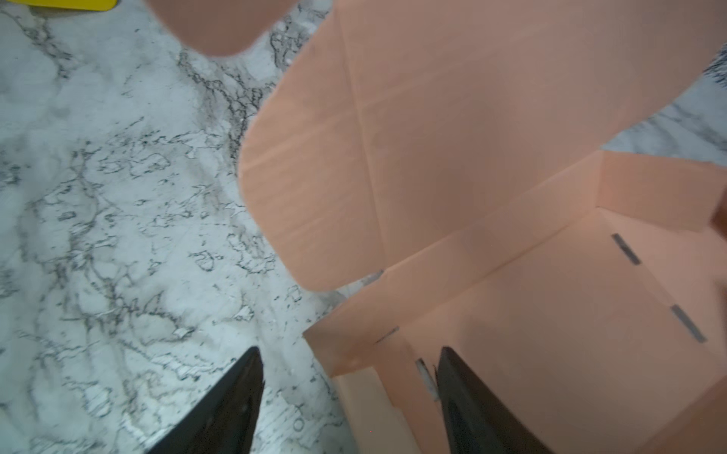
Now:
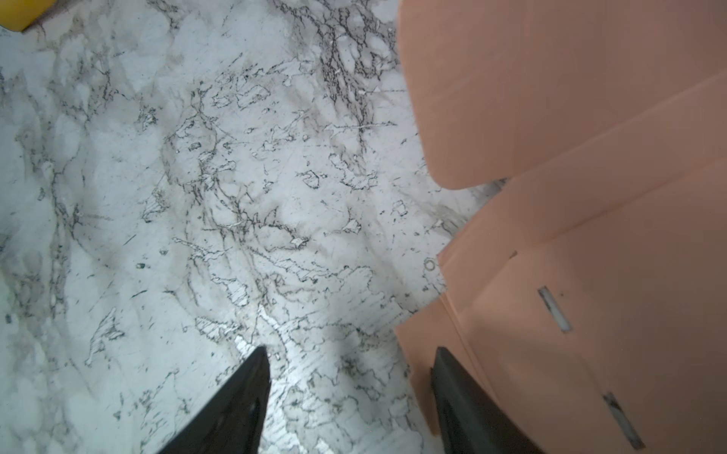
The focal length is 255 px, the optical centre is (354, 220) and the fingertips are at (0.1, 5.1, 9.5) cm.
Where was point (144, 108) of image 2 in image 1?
[3, 164]
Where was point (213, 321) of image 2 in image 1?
[56, 441]
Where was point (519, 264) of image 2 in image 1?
[398, 338]
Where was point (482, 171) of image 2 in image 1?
[352, 273]
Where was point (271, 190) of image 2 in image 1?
[157, 272]
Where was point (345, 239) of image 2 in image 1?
[235, 328]
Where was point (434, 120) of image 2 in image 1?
[294, 249]
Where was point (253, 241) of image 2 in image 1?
[127, 332]
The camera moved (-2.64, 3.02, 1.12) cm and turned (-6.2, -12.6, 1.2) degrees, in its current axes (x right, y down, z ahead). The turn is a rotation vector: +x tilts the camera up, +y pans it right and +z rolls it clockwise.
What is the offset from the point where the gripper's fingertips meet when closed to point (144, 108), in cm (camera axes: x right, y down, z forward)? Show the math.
In image 1: (3, 164)
Lens distortion: small, but non-square pixels can throw off triangulation
Estimated depth: about 19.2 cm
Right of the camera: about -15.9 cm
Down from the camera: about -7.9 cm
Offset = (right, down, depth) - fingertips = (-15.9, -7.9, 19.2) - (0.1, 5.1, 9.5) = (-16.0, -13.0, 9.7) cm
If I closed now, would that point be between the fingertips? no
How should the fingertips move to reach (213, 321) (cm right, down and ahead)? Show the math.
In image 1: (56, 441)
Lens distortion: small, but non-square pixels can throw off triangulation
Estimated depth: about 14.2 cm
Right of the camera: about -7.9 cm
Down from the camera: about 5.3 cm
Offset = (right, down, depth) - fingertips = (-7.9, 5.3, 14.2) - (0.1, 5.1, 9.5) = (-8.0, 0.2, 4.7) cm
If I closed now, would that point be between the fingertips? no
